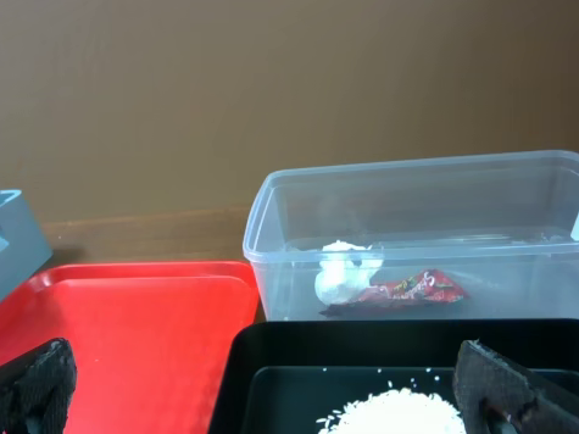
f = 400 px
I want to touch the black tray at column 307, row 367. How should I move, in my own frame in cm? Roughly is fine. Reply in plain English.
It needs 3 centimeters to the right, 18 centimeters down and 17 centimeters forward.
